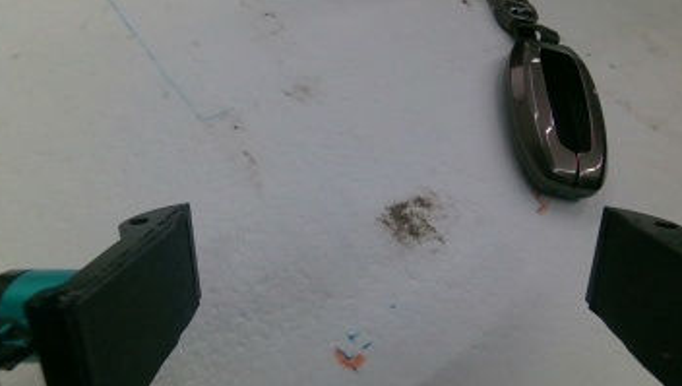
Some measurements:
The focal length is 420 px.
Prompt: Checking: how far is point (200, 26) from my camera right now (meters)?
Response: 0.198m

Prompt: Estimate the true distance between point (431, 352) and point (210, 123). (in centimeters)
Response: 11.6cm

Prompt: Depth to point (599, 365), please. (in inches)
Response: 5.2in

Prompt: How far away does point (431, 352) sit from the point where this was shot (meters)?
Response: 0.127m

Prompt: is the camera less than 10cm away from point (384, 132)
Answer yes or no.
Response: No

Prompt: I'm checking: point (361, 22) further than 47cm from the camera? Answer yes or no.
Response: No

